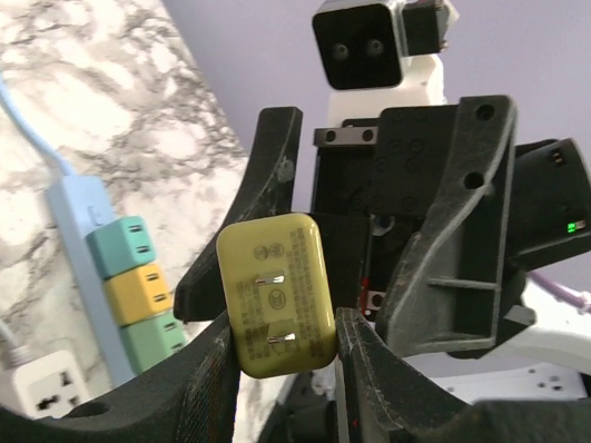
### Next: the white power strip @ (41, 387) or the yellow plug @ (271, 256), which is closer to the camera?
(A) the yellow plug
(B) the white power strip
A

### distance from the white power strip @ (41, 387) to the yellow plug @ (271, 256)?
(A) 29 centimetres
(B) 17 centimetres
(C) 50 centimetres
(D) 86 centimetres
A

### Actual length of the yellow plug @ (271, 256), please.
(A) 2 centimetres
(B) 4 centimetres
B

